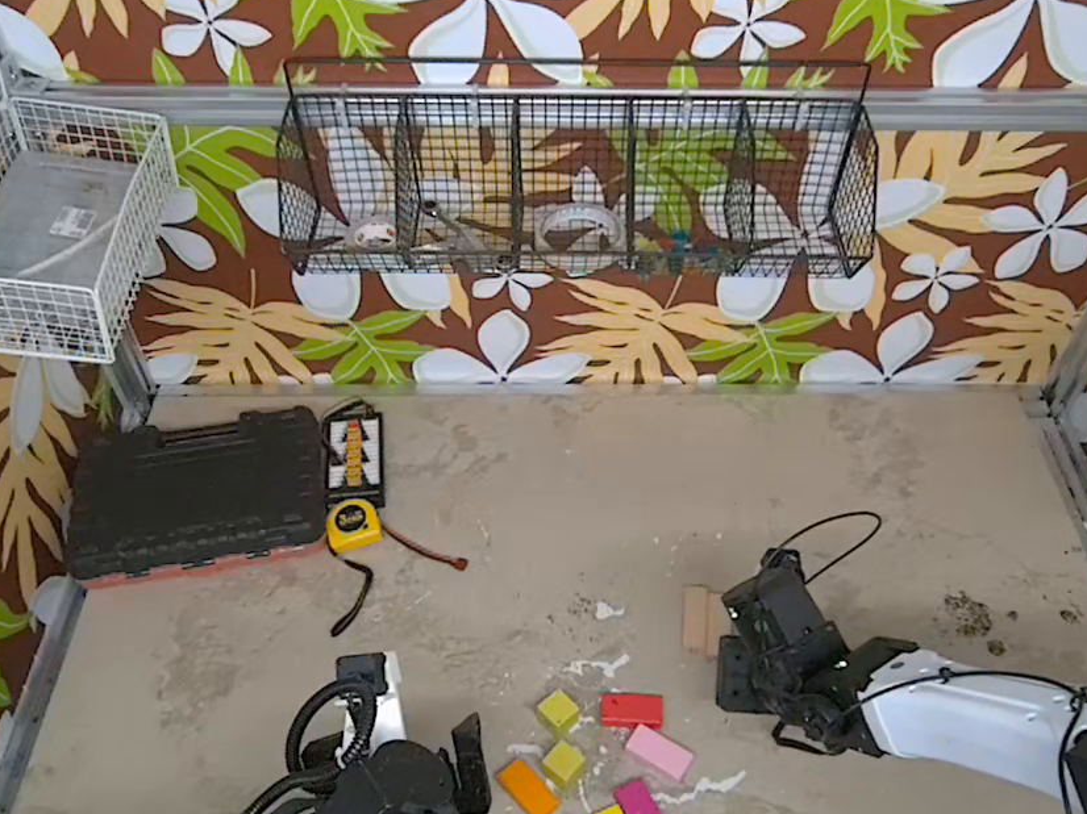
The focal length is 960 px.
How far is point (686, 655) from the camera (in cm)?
98.8
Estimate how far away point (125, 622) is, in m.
1.024
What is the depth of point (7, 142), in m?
0.917
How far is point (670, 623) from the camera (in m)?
1.014
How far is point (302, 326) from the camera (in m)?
1.192
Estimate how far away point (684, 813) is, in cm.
89.1
